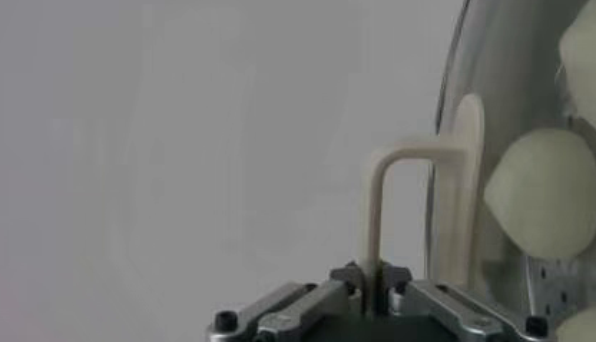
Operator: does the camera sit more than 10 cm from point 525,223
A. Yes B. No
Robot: A
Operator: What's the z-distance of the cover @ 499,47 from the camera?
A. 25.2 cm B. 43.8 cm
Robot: A
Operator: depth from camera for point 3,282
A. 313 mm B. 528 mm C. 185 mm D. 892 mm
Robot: B
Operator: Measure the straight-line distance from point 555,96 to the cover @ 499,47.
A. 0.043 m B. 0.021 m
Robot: A
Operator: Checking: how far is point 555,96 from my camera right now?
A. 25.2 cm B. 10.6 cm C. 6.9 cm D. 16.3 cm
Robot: A
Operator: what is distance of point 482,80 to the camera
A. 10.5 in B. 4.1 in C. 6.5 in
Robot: A
